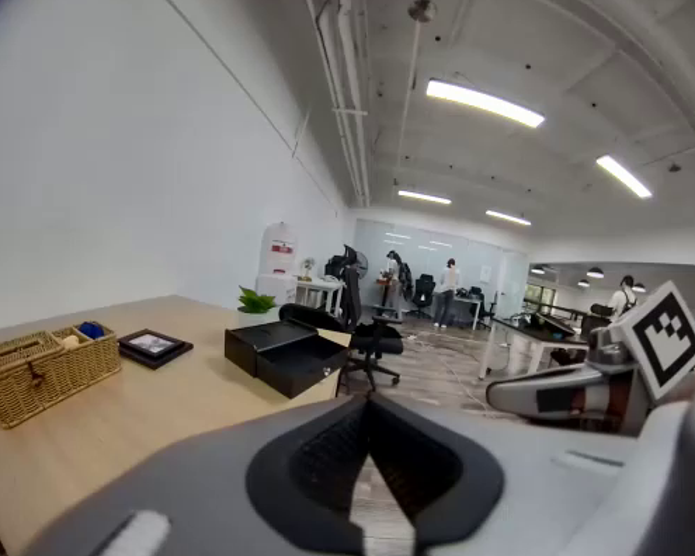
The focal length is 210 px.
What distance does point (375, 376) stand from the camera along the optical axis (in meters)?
1.955

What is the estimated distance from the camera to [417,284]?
176.82 inches

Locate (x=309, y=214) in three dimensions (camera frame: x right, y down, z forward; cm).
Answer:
(-53.0, -89.4, 288.7)

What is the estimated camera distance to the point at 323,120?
2608 millimetres

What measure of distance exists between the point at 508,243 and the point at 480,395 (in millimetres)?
4346

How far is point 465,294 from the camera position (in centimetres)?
444.1

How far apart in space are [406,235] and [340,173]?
2.035 meters

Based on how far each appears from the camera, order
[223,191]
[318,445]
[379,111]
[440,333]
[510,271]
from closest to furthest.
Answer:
[318,445] < [223,191] < [379,111] < [440,333] < [510,271]

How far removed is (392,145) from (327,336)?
4.414 meters

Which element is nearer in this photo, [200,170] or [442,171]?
[200,170]

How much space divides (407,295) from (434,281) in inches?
29.05

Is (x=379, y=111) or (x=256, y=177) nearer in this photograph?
(x=256, y=177)

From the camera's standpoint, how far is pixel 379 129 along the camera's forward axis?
11.646 ft

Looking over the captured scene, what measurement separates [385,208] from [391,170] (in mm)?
899

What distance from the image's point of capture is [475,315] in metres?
4.397

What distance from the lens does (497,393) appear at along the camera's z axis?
5.76 inches

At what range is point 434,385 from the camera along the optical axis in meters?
1.879

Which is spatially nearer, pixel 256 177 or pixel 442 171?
pixel 256 177

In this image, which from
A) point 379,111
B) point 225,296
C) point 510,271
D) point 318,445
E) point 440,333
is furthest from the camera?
point 510,271

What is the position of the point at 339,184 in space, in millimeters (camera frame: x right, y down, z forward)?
(-180, -1881, 4087)

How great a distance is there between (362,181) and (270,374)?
13.425ft

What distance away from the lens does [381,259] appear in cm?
487.6

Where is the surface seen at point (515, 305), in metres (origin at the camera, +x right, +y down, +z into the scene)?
(4.183, 0.628, 4.318)
